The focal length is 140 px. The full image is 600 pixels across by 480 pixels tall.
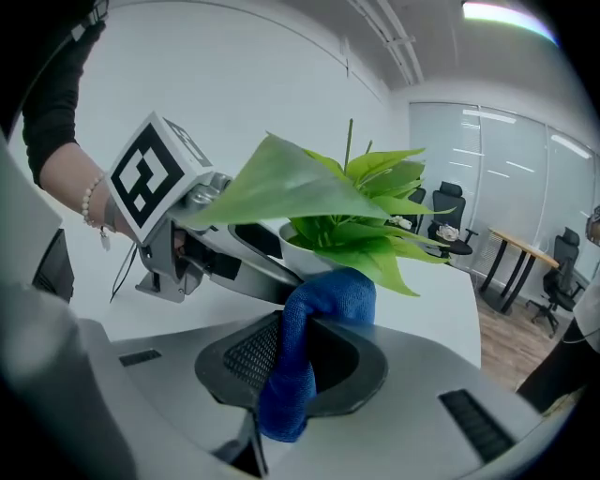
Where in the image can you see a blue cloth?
[301, 348]

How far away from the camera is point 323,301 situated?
0.097m

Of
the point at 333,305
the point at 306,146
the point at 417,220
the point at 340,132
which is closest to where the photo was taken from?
the point at 333,305

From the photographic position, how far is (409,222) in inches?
65.23

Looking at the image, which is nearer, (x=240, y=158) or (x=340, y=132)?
(x=240, y=158)

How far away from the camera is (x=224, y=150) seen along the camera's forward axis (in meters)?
0.578

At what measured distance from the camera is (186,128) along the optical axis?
432 mm

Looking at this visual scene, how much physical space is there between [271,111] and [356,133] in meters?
0.937

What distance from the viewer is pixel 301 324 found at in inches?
3.65

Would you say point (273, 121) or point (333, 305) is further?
point (273, 121)

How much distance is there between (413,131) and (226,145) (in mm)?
2493

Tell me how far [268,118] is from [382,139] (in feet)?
5.568

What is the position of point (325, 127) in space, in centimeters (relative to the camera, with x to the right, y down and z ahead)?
(20.6, -88.1, 90.8)

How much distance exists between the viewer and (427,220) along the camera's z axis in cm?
164.3

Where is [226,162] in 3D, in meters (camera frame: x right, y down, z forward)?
(-0.357, -0.392, 0.606)

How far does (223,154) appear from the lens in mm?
583

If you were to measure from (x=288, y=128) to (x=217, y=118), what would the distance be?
423 mm

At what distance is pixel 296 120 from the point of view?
754 mm
